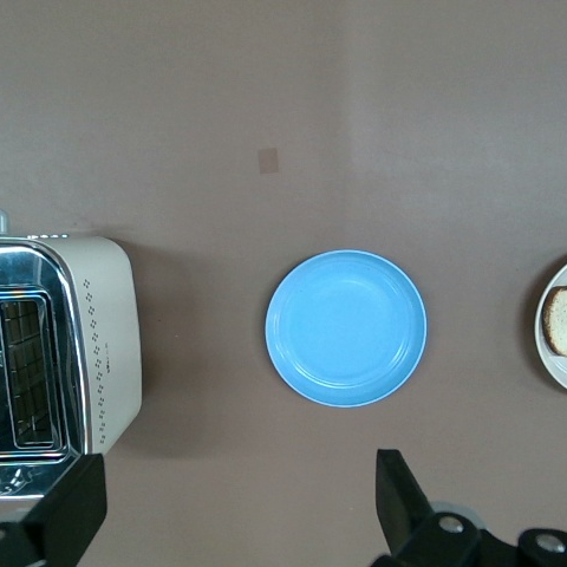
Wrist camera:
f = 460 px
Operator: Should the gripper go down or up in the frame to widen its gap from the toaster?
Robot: down
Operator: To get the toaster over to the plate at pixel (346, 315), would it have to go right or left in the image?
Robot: right
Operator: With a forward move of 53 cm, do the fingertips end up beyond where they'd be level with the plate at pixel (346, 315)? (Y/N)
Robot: Y
